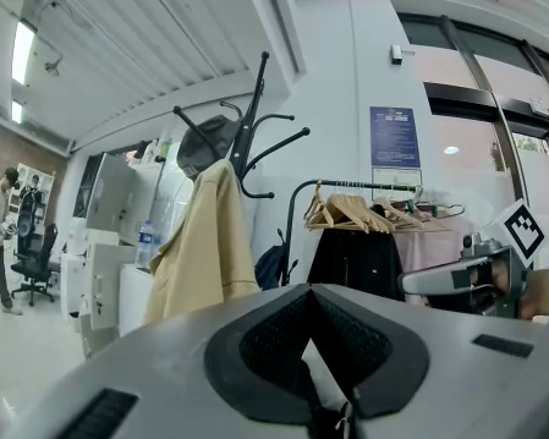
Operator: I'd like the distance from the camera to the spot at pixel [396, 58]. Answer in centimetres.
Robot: 89.3
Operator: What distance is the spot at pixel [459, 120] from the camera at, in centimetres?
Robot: 94.8
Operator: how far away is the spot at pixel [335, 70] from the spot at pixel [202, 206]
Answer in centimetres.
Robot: 156.9
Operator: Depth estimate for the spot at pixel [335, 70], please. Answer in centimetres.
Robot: 114.3
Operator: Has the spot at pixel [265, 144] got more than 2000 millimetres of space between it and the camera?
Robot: no
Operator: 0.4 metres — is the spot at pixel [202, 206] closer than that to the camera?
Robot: yes
